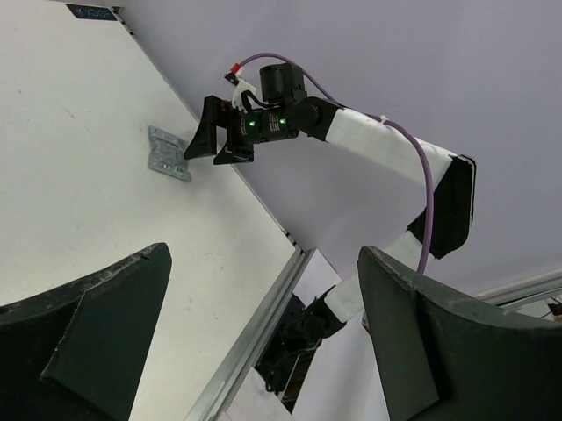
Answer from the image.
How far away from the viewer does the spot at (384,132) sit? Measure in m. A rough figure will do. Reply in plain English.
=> From the look of it, the spot at (384,132) is 0.46 m from the camera.
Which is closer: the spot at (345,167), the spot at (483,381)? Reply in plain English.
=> Comparing the spot at (345,167) and the spot at (483,381), the smaller distance from the camera belongs to the spot at (483,381).
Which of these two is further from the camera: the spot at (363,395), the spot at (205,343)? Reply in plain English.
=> Between the spot at (363,395) and the spot at (205,343), the object deeper in the scene is the spot at (363,395).
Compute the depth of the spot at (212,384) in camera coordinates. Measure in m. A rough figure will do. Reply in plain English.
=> The spot at (212,384) is at a depth of 0.52 m.
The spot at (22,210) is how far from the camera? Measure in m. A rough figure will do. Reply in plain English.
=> From the look of it, the spot at (22,210) is 0.44 m from the camera.
